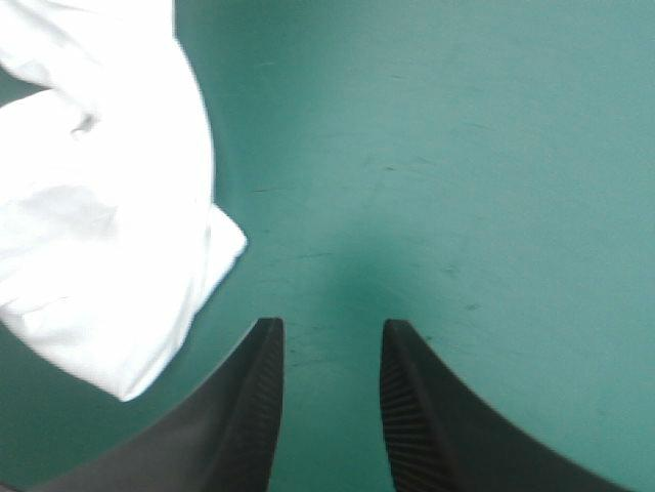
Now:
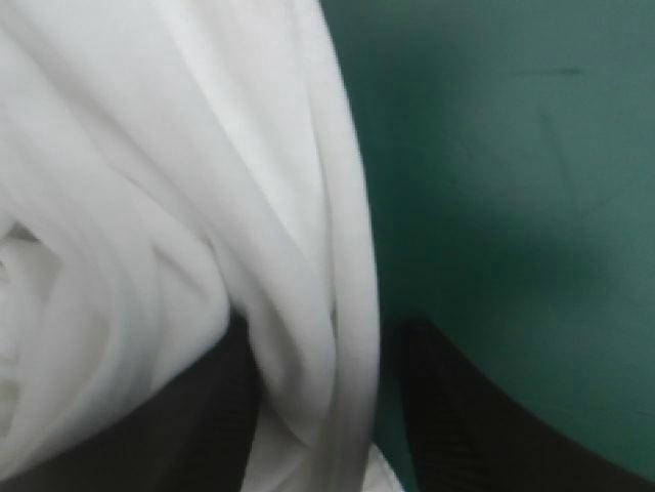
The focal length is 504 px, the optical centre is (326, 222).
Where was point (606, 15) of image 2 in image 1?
[285, 43]
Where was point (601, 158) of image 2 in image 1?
[295, 86]
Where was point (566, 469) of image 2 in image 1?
on the gripper
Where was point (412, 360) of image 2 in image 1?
on the gripper
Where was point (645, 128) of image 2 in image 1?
[306, 75]
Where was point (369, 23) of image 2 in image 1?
[214, 54]
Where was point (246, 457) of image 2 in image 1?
on the gripper
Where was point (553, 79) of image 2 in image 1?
[274, 64]
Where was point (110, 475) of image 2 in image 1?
on the gripper
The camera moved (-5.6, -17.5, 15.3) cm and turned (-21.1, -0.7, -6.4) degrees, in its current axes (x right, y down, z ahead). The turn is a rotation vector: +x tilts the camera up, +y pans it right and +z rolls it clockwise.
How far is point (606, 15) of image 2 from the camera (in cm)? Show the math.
Same point in image 1: (285, 43)
Lens distortion: small
Without the rotation = (285, 43) rotated by (21.1, 0.7, 6.4) degrees = (319, -215)
Shift in x = 319 - 606 = -287 px
Pixels from centre = 319 - 326 = -7 px
Depth = (focal length × move right - pixels from centre × move ahead) / shift = (504 × (-5.6) - (-7) × 15.3) / (-287) = (-2822.4 - (-107.1)) / (-287) = -2715.3 / (-287) = 9.5 cm
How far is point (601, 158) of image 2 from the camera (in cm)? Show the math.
Same point in image 1: (295, 86)
Lens distortion: small
Without the rotation = (295, 86) rotated by (21.1, 0.7, 6.4) degrees = (326, -149)
Shift in y = -149 - 158 = -307 px
Pixels from centre = -149 - 222 = -371 px
Depth = (focal length × move down - pixels from centre × move ahead) / shift = (504 × (-17.5) - (-371) × 15.3) / (-307) = (-8820 - (-5676.3)) / (-307) = -3143.7 / (-307) = 10.2 cm
